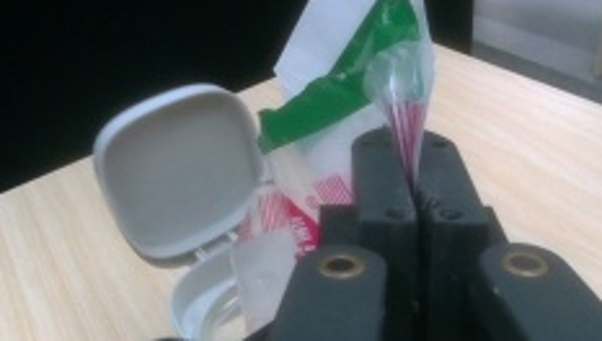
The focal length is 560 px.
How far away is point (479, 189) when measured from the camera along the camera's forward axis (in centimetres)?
43.6

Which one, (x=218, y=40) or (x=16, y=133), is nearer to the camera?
(x=16, y=133)

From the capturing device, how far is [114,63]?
3.654 ft

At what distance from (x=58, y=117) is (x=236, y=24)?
403 mm

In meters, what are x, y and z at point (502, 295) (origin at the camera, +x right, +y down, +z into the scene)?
(0.023, 0.014, 0.064)

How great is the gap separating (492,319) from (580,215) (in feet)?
1.239

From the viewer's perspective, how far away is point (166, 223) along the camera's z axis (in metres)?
0.266

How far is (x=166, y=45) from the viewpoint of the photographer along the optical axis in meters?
1.154

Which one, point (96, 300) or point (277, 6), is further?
point (277, 6)

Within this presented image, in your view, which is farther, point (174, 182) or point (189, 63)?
point (189, 63)

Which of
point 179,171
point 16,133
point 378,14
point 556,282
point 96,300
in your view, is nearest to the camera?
point 556,282

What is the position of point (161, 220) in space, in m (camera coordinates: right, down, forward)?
(-0.063, 0.023, 0.264)

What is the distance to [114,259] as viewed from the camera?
17.34 inches

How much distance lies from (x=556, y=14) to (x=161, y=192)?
7.165 feet

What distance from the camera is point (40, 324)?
40.2 centimetres

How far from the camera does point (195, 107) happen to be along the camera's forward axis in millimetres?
250

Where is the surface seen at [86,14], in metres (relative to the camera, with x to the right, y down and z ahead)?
(-0.391, -0.288, 1.043)

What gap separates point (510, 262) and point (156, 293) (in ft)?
1.201

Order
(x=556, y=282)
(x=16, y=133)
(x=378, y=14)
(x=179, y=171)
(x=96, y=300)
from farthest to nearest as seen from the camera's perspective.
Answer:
(x=16, y=133) → (x=96, y=300) → (x=179, y=171) → (x=378, y=14) → (x=556, y=282)

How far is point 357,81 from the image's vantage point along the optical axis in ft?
0.444

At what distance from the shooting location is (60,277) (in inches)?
17.13

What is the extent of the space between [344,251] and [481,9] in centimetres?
236.1
